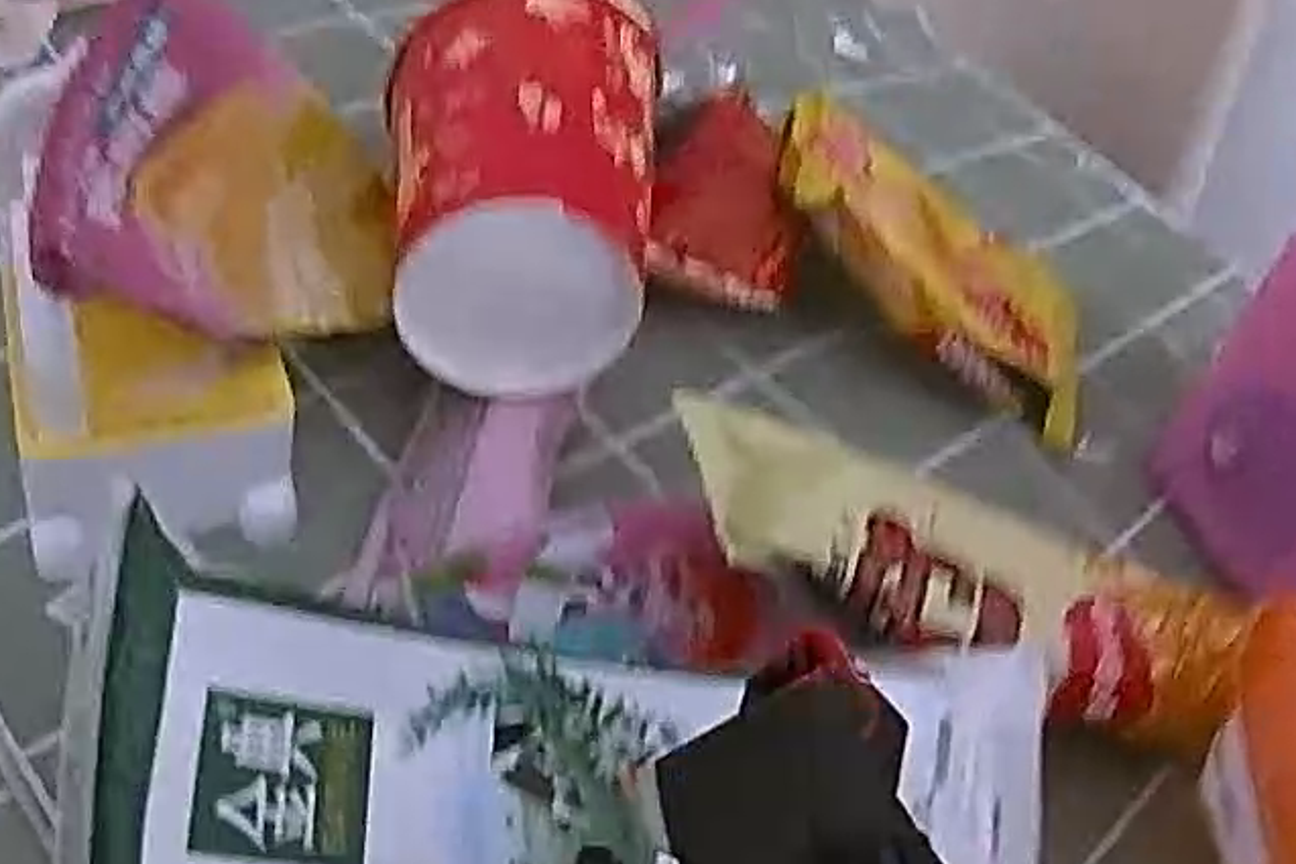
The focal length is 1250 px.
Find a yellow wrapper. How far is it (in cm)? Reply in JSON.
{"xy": [961, 293], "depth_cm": 32.4}
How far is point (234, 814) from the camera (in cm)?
16.6
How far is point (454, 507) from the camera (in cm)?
24.7
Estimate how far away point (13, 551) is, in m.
0.215
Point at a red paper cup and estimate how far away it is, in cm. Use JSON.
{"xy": [521, 90], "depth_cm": 24.1}
